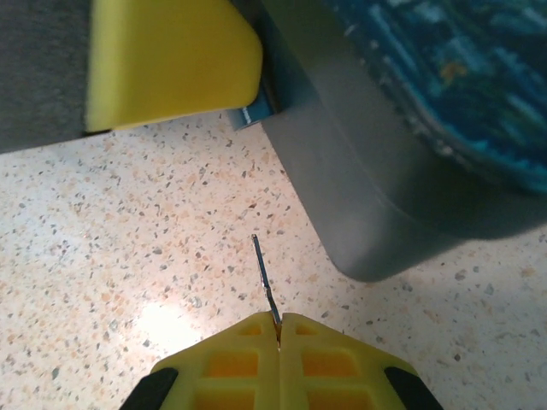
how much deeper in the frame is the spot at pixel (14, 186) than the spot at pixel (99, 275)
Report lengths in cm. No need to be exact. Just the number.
3
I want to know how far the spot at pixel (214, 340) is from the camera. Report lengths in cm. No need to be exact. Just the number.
8
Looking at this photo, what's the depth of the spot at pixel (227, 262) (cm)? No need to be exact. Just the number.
14
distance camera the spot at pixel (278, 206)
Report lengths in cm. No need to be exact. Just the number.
14
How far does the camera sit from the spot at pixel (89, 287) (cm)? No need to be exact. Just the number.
16
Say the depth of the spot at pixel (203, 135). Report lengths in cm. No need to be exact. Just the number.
16
